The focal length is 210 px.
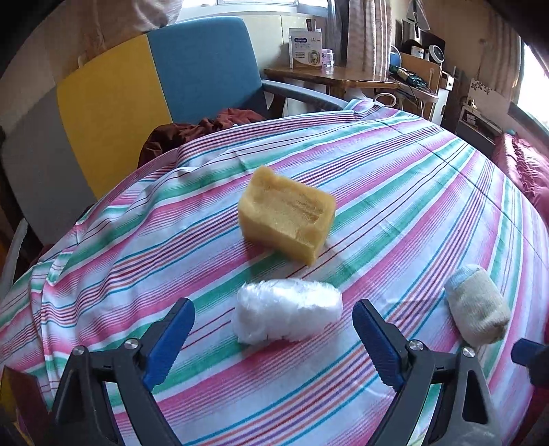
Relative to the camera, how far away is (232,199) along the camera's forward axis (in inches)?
9.11

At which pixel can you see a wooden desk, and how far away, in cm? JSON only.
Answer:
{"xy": [329, 74], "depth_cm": 67.5}

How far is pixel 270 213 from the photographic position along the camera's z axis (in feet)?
0.525

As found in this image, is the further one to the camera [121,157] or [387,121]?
[121,157]

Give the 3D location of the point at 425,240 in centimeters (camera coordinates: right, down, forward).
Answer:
(16.4, 0.1, 18.3)

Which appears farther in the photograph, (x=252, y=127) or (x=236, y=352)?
(x=252, y=127)

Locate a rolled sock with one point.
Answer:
(479, 305)

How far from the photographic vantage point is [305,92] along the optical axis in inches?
21.61

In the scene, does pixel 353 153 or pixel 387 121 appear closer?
pixel 353 153

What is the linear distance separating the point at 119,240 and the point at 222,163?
0.158 metres

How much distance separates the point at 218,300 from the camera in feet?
0.530

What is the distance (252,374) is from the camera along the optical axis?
0.409ft

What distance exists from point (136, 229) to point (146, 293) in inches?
3.18

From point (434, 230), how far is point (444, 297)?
3.36 inches

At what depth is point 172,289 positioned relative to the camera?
16.8cm

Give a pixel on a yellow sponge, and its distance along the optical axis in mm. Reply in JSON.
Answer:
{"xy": [287, 214], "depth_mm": 160}

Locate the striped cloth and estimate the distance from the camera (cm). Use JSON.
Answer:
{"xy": [412, 192], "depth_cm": 22.7}

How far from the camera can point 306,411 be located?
0.105 m

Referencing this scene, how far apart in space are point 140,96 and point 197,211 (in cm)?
62.1

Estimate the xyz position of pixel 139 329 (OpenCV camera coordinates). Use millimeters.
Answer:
(-113, 76, 141)

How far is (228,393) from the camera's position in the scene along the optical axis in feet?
0.379

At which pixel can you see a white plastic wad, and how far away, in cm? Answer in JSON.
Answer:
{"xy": [287, 310], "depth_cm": 12.0}
